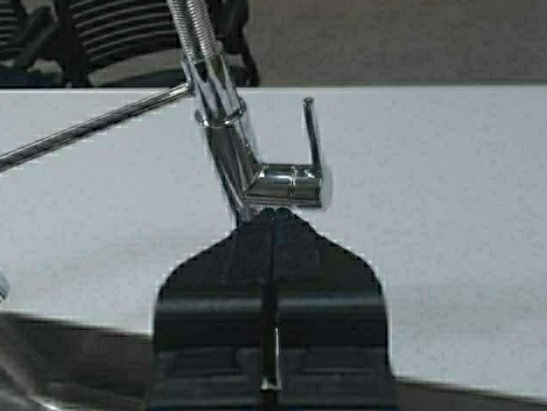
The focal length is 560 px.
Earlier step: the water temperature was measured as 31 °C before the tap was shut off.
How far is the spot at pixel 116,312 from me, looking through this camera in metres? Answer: Somewhere near 0.538 m.
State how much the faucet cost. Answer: Can't tell from the photo
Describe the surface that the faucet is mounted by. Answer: A pale, speckled countertop
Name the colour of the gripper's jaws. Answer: Black
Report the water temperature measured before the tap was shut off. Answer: The water temperature was measured as 31 °C.
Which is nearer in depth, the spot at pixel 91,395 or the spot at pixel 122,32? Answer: The spot at pixel 91,395 is the nearer one.
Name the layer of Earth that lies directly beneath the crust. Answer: The mantle
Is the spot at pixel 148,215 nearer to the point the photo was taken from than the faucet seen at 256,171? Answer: no
